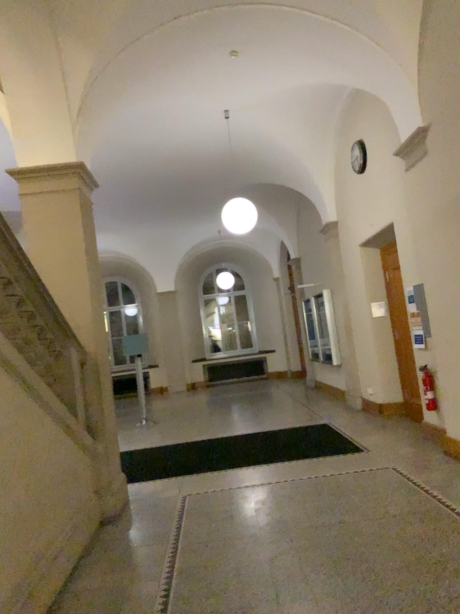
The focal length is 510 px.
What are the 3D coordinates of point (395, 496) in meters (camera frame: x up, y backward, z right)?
(-1.59, -4.15, 1.35)

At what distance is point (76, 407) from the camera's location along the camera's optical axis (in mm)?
4449

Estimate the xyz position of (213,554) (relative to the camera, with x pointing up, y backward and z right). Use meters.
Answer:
(-1.74, -3.51, -0.11)

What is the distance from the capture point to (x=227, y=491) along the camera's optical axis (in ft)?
15.7

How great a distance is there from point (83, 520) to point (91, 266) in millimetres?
2232

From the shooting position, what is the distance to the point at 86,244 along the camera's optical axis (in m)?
4.91

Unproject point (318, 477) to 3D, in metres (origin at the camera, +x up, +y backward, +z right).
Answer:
(-1.68, -4.86, 0.85)

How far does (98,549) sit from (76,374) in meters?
1.43

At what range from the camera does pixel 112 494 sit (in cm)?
486

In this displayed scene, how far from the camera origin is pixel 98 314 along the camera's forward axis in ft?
16.0

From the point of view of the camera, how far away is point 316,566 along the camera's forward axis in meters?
3.16

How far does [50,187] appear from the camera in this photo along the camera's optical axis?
15.7ft

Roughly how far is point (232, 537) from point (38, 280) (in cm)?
241

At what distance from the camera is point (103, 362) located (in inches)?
192

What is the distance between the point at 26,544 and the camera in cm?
292
